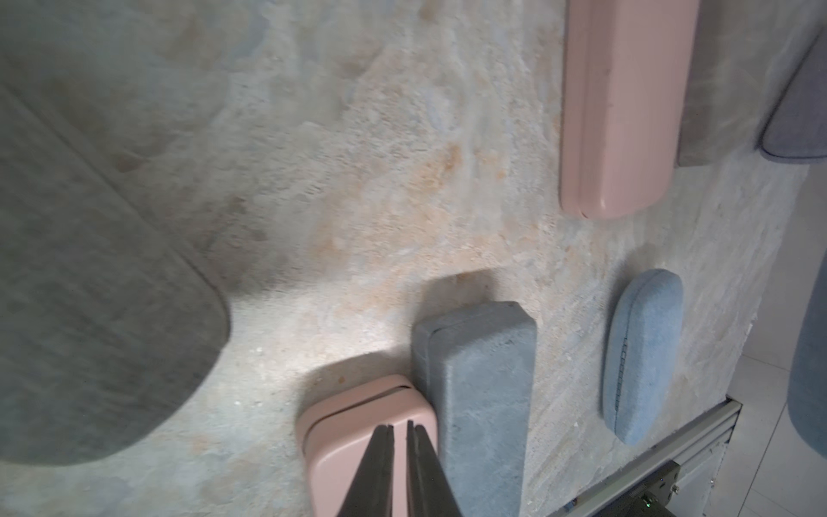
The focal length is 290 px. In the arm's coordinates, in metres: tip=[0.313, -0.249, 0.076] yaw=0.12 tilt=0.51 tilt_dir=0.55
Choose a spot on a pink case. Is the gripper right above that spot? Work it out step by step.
Pink case: at (630, 38)
Going straight down, the gripper lands at: (347, 345)
Error right in the picture ~ 0.135 m
Error up in the picture ~ 0.138 m
Picture right, in the arm's axes = (cos(yaw), sin(yaw)) = (cos(0.12), sin(0.12)) = (0.993, 0.120)
Picture up, in the arm's axes = (-sin(yaw), cos(yaw)) = (-0.120, 0.993)
Move = error right * picture right + error up * picture up = 0.135 * (0.993, 0.120) + 0.138 * (-0.120, 0.993) = (0.117, 0.153) m
Target = tip + move = (0.313, -0.249) + (0.117, 0.153) = (0.430, -0.096) m
Distance to move = sqrt(0.117**2 + 0.153**2) = 0.193 m
Lined up (within 0.02 m)? 0.193 >= 0.02, so no
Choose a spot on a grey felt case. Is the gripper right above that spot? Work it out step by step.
Grey felt case: at (475, 345)
Going straight down, the gripper lands at: (347, 345)
Error right in the picture ~ 0.055 m
Error up in the picture ~ 0.002 m
Picture right, in the arm's axes = (cos(yaw), sin(yaw)) = (cos(0.12), sin(0.12)) = (0.993, 0.120)
Picture up, in the arm's axes = (-sin(yaw), cos(yaw)) = (-0.120, 0.993)
Move = error right * picture right + error up * picture up = 0.055 * (0.993, 0.120) + 0.002 * (-0.120, 0.993) = (0.054, 0.009) m
Target = tip + move = (0.313, -0.249) + (0.054, 0.009) = (0.367, -0.240) m
Distance to move = sqrt(0.054**2 + 0.009**2) = 0.055 m
Lined up (within 0.02 m)? 0.055 >= 0.02, so no
